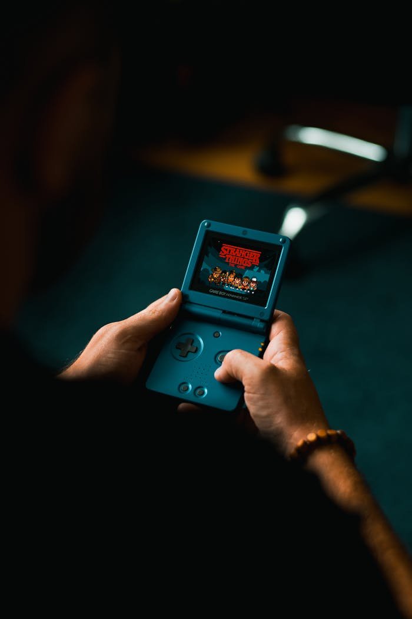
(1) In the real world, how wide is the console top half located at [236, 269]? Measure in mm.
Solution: approximately 76 mm
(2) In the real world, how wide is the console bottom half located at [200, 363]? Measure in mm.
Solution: approximately 77 mm
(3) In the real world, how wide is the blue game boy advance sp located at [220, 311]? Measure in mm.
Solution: approximately 72 mm
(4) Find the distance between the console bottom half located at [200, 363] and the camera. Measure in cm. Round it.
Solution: approximately 69 cm
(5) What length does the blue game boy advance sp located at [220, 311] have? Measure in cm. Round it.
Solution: approximately 14 cm
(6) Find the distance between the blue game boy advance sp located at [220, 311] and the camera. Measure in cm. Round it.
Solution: approximately 70 cm
